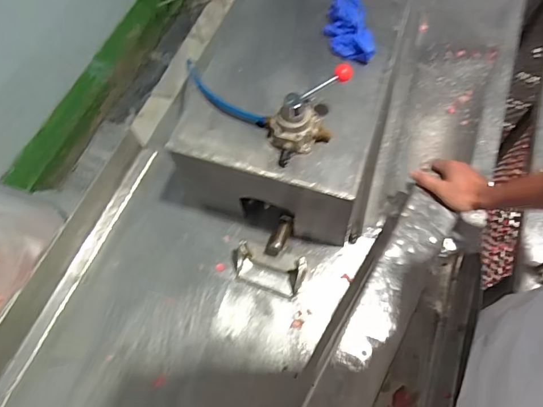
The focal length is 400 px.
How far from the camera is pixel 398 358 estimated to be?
0.658m

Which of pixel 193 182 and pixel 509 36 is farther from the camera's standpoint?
pixel 509 36

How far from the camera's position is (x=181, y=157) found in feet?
2.039

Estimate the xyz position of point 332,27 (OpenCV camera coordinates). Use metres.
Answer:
(0.104, -0.298, 0.664)

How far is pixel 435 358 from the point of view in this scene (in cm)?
65.0

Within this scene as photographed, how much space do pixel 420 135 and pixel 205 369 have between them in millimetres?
638

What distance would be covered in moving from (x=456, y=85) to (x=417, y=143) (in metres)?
0.188

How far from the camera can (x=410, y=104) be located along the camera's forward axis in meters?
0.881

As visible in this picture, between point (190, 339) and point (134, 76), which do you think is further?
point (134, 76)

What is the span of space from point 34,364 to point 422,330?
2.133 feet

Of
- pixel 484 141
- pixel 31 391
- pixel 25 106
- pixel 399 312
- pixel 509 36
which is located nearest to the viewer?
pixel 399 312

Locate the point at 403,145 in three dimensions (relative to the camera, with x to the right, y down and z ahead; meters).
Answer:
(0.286, -0.125, 0.840)

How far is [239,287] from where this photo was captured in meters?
0.729

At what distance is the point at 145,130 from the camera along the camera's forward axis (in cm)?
186.4

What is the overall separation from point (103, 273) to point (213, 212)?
0.223 m

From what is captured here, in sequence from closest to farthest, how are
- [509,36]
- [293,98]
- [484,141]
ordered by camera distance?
[293,98] → [484,141] → [509,36]

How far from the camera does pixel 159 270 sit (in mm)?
738

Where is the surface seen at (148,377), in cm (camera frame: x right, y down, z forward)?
(-20.5, 29.2, 68.1)

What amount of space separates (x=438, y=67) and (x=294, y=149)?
55.1cm

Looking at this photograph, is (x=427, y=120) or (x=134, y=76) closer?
(x=427, y=120)

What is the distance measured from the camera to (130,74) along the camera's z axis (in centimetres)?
207.9

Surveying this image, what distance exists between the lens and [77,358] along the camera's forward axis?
2.269 ft

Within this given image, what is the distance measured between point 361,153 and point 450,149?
35.2cm
